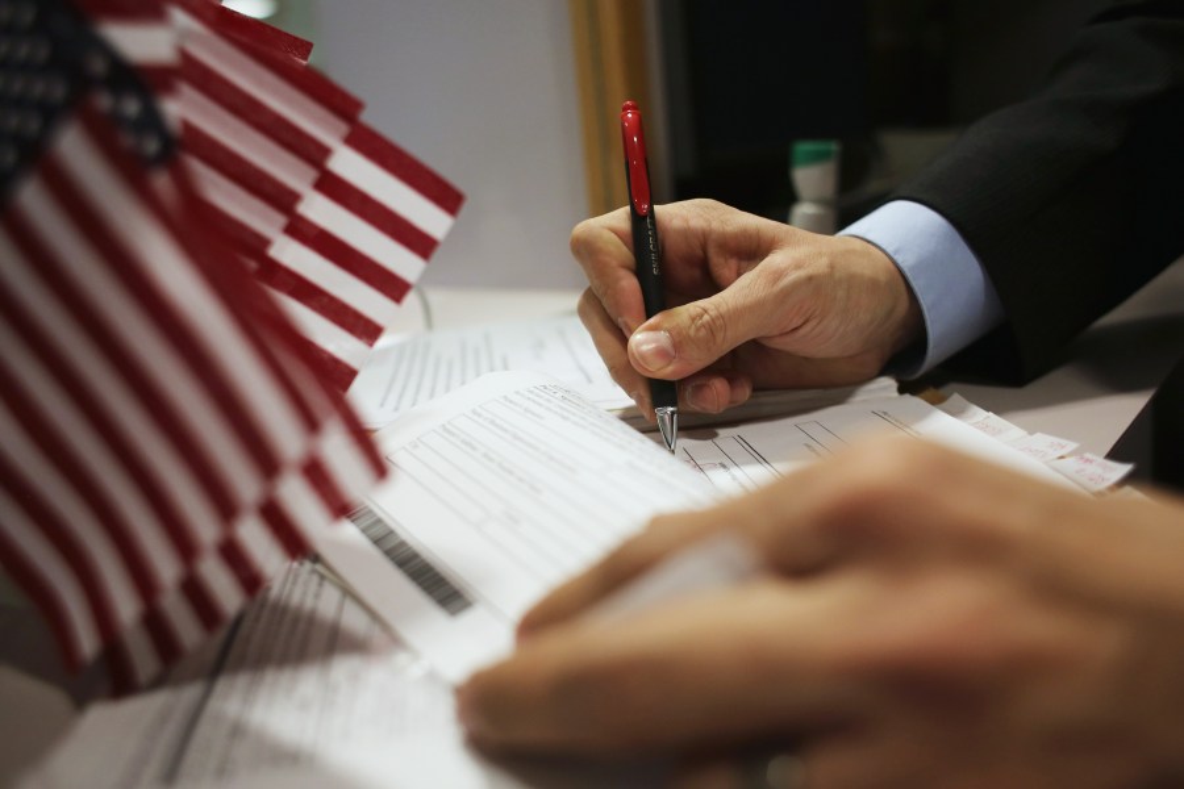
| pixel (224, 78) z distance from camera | 29.3 cm |
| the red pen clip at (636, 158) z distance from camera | 39.0 cm |
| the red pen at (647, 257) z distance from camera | 39.7 cm |
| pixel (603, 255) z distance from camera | 41.3 cm |
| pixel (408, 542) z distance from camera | 28.8 cm |
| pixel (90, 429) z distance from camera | 23.4 cm |
